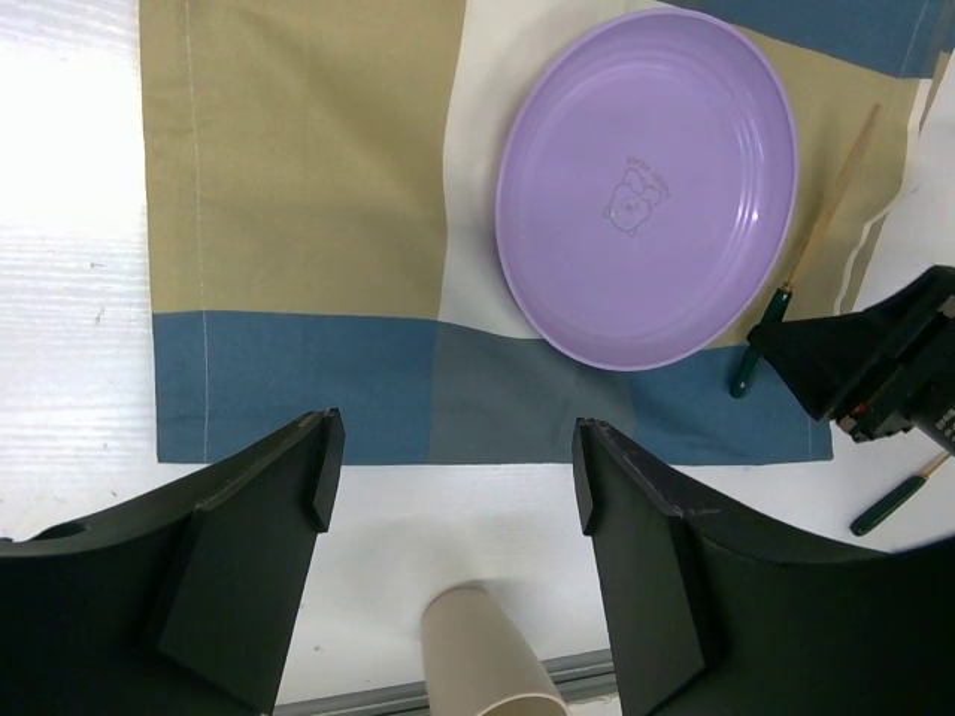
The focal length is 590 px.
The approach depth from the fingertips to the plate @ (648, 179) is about 225 mm.
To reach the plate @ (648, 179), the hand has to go right.
